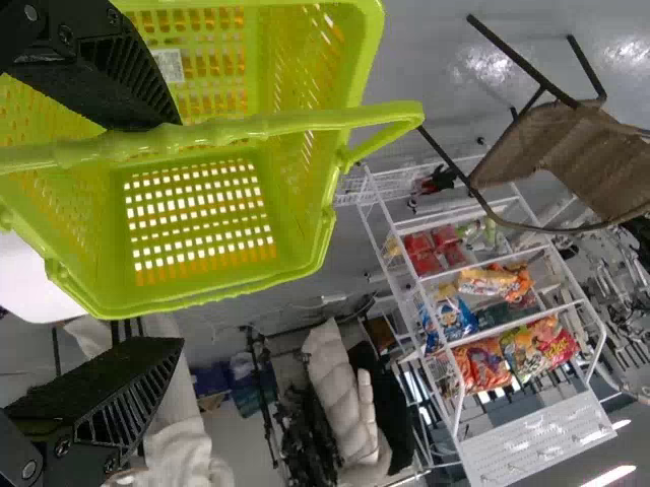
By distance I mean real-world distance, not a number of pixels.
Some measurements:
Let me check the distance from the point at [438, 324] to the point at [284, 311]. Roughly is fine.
205 centimetres
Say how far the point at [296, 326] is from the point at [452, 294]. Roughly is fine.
227 centimetres
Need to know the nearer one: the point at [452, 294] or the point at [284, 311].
The point at [452, 294]
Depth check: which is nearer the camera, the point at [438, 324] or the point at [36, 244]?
The point at [36, 244]
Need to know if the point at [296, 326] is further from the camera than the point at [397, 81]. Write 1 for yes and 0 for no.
1
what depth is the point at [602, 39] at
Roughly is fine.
170 centimetres
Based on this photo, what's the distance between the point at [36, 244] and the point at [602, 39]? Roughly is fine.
217 centimetres
